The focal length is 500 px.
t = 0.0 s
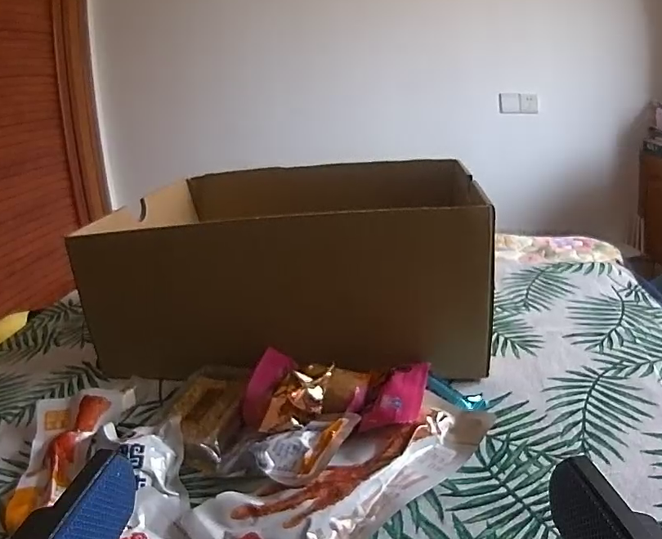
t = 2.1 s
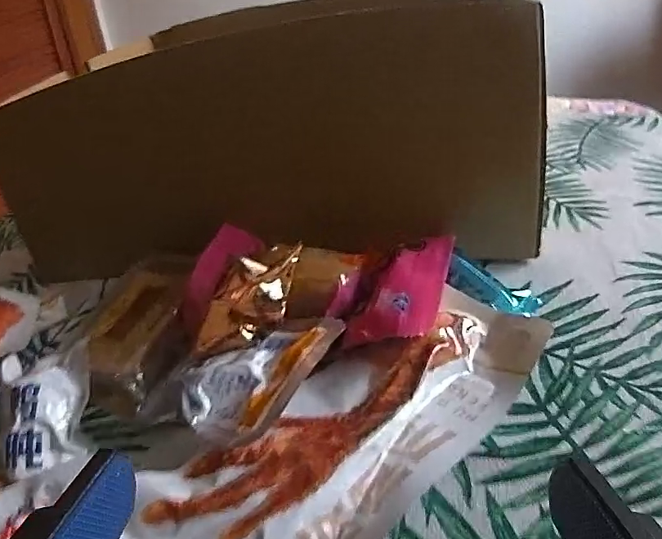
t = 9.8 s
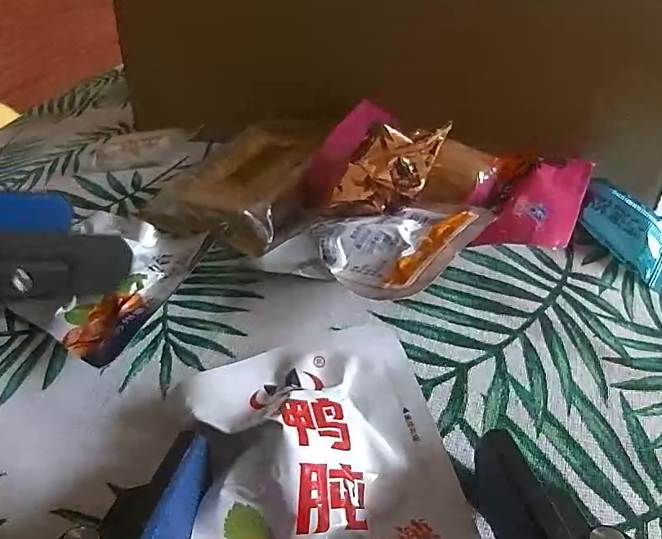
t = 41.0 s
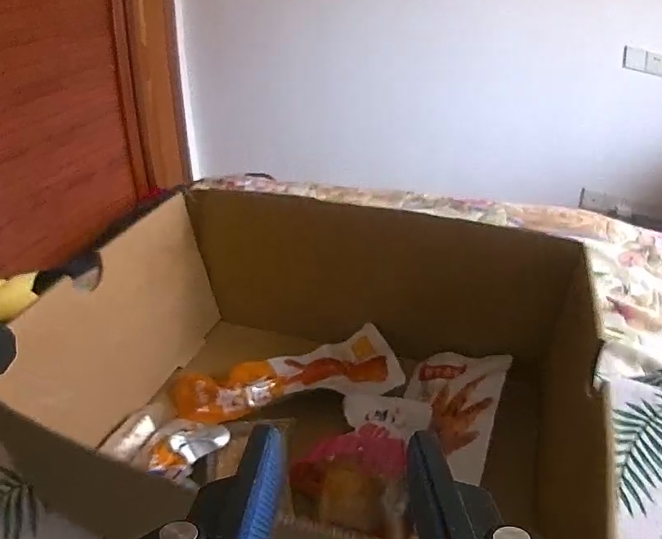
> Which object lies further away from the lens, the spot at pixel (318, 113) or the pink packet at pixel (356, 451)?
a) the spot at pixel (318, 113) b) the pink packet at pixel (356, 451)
a
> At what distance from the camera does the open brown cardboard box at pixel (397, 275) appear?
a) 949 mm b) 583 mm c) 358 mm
c
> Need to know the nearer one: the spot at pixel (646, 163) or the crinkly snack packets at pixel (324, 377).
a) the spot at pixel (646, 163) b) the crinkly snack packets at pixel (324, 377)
b
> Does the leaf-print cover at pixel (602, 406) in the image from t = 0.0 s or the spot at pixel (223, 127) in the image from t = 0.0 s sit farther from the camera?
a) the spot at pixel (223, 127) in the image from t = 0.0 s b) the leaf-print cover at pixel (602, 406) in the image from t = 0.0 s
a
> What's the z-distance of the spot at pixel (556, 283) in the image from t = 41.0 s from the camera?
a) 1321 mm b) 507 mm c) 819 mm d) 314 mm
d
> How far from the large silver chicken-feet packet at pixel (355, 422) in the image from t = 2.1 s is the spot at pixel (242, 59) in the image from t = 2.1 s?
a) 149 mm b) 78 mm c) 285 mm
a
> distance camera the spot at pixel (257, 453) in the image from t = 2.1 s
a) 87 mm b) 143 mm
b
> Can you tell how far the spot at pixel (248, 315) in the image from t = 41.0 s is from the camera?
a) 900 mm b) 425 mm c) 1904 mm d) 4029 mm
b
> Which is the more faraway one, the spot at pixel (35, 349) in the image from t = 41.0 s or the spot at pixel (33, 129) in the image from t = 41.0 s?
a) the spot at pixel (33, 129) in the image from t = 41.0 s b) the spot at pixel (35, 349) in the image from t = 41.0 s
a
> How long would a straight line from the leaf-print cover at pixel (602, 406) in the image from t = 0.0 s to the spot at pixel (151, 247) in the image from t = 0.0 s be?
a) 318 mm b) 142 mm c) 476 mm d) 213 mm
a
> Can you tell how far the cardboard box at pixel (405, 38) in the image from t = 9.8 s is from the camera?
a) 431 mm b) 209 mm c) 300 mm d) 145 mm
b
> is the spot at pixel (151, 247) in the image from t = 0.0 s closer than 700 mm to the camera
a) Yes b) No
a
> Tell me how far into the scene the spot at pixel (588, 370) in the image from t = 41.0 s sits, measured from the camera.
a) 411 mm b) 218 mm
b
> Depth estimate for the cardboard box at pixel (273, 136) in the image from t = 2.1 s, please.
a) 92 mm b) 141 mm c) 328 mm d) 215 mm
d
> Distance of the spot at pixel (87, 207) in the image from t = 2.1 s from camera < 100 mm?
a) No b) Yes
a
